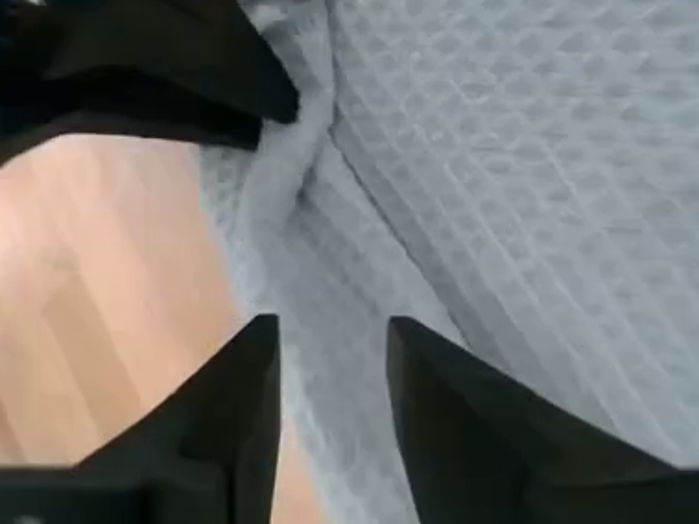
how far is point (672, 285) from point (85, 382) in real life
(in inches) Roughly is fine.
10 inches
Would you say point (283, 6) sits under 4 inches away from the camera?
nope
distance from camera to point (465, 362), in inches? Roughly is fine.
3 inches
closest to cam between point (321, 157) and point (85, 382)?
point (321, 157)
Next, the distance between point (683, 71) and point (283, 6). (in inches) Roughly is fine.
4 inches
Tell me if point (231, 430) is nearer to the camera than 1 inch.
nope
